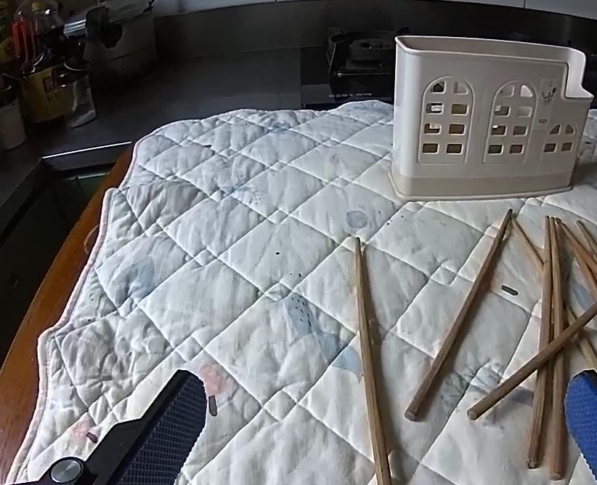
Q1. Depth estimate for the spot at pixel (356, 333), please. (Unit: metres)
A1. 0.293 m

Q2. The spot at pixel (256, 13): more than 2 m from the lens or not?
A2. No

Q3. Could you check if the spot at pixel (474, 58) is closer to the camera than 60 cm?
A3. Yes

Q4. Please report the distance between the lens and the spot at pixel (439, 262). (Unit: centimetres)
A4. 33.8 cm

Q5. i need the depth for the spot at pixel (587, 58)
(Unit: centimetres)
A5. 79.0 cm

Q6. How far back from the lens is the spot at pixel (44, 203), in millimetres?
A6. 669 mm

